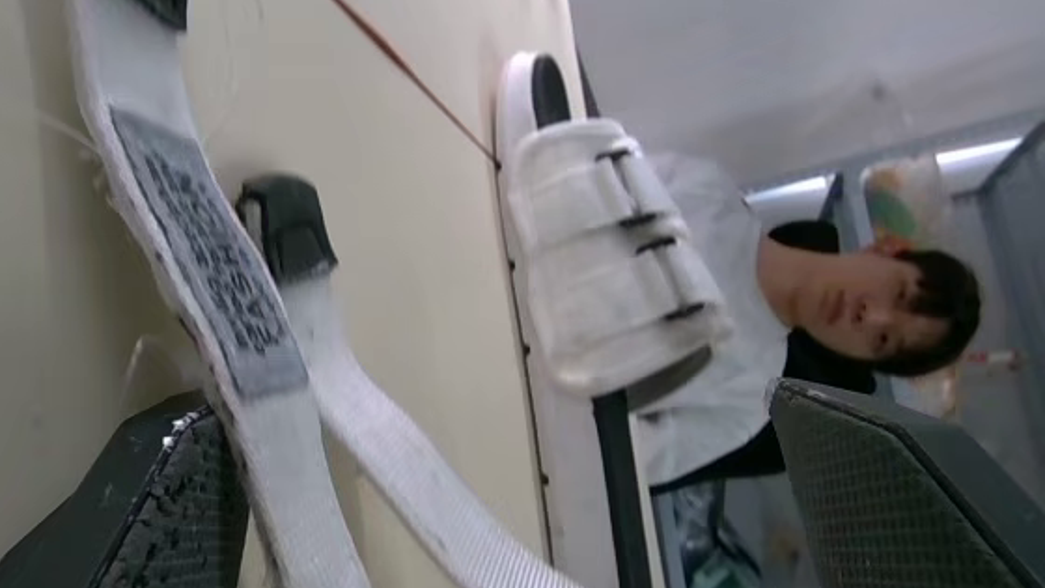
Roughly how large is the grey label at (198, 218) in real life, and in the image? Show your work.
Physical size ≈ 3.8 cm
Opposite edges: (152, 121), (280, 390)
Apparent size = √((280 − 152)² + (390 − 121)²) = 298 px
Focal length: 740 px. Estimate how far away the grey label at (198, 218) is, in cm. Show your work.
Distance from the camera = focal length × physical size / apparent size = 740 × 3.8 / 298 = 9.4 cm
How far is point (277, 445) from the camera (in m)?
0.088
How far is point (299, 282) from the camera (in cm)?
12.3
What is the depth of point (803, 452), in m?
0.093
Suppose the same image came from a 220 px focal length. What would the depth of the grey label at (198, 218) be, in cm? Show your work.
Distance from the camera = focal length × physical size / apparent size = 220 × 3.8 / 298 = 2.8 cm
